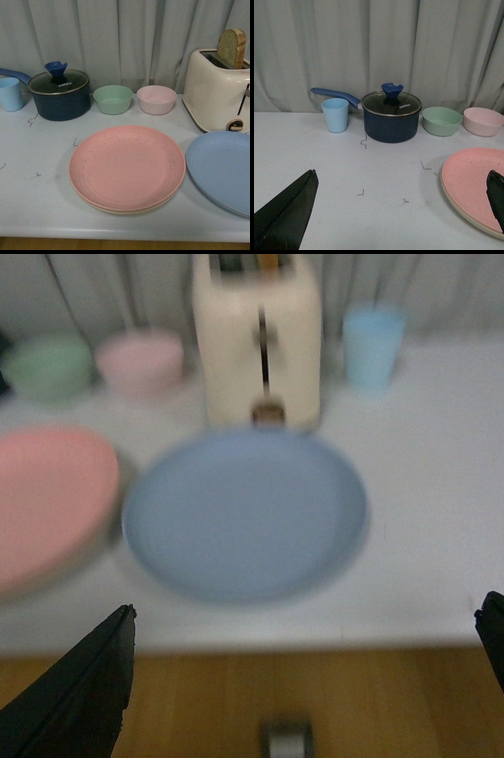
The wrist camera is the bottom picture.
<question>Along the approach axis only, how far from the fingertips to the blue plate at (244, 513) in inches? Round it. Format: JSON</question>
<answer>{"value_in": 12}</answer>
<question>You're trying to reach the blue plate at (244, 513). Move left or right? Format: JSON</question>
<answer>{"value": "left"}</answer>
